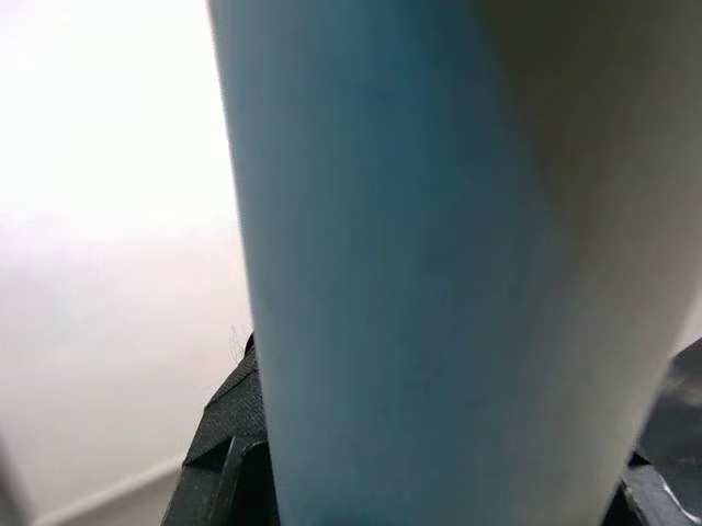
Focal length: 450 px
estimated 3D distance, the point at [498, 476] to the point at [612, 68]: 47 millimetres
depth of the point at [498, 476]: 55 millimetres
further back: the point at [612, 68] or the point at [667, 495]: the point at [667, 495]
the point at [372, 47] z distance from camera: 35 millimetres
